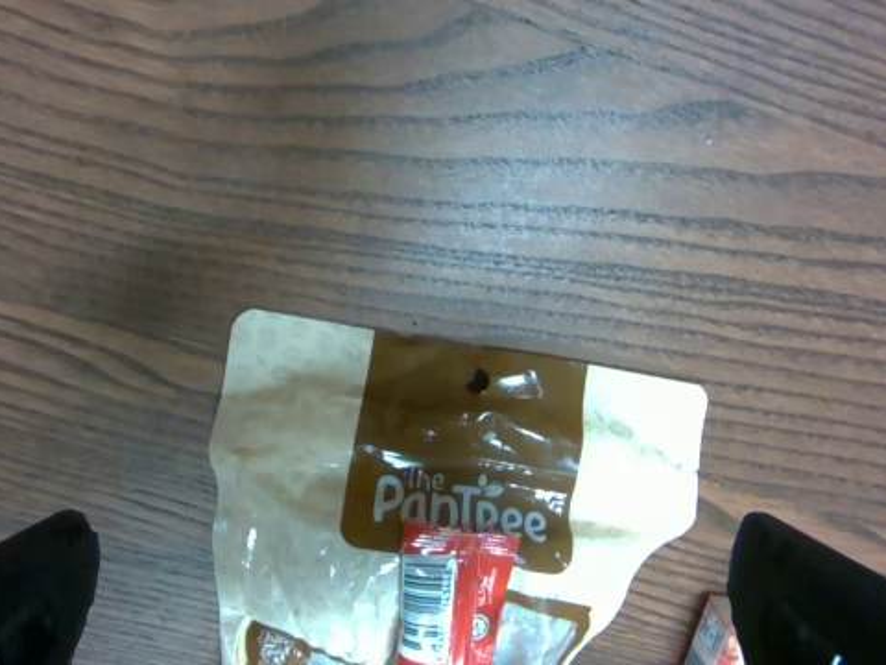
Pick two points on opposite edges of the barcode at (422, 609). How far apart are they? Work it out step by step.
Actual size ≈ 1.4 cm
Edges: (404, 609), (452, 610)
Size in the image = √((452 − 404)² + (610 − 609)²) = 48 px
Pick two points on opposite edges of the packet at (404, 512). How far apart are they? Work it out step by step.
Actual size ≈ 13.8 cm
Edges: (218, 483), (650, 551)
Size in the image = √((650 − 218)² + (551 − 483)²) = 437 px
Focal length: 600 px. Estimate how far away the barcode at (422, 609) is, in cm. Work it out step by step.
Depth = focal length × actual size ÷ size in the image = 600 × 1.4 ÷ 48 = 17.5 cm
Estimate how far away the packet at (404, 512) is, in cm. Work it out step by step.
Depth = focal length × actual size ÷ size in the image = 600 × 13.8 ÷ 437 = 18.9 cm
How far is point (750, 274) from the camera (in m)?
0.19
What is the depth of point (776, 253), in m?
0.19
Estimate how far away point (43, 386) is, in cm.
18.7
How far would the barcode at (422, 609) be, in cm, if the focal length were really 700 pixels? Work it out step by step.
Depth = focal length × actual size ÷ size in the image = 700 × 1.4 ÷ 48 = 20.4 cm
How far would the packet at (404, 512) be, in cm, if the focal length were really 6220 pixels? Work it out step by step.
Depth = focal length × actual size ÷ size in the image = 6220 × 13.8 ÷ 437 = 196.4 cm
